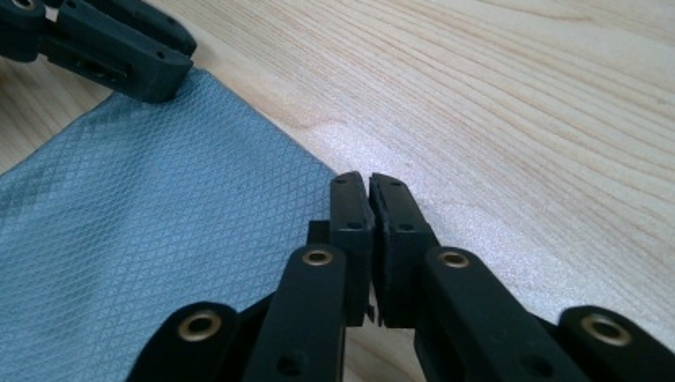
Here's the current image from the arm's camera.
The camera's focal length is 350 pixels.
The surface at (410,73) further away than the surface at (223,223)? Yes
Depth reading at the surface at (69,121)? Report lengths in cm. 14.5
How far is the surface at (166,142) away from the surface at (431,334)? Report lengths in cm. 11.7
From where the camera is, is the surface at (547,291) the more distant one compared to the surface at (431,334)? Yes
